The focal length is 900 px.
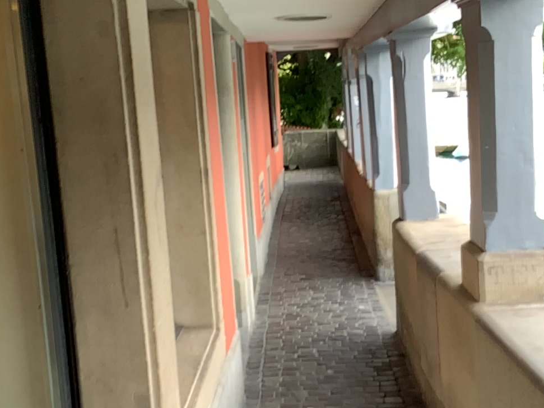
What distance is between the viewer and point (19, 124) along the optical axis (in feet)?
7.74

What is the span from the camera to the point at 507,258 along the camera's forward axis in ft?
10.7

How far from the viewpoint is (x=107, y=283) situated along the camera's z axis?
237cm

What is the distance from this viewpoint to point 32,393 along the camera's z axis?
2443mm

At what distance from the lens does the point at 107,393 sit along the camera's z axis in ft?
7.90

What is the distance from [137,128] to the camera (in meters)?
2.34

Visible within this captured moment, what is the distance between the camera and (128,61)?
2323 millimetres

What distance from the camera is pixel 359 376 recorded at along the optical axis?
4.78 meters

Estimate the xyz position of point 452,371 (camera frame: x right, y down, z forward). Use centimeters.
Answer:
(74, 69, 367)

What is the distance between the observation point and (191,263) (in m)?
3.89

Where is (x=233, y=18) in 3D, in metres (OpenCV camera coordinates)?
(-0.21, -1.00, 4.94)

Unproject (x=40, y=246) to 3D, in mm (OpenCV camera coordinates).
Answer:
(-609, 111, 2381)
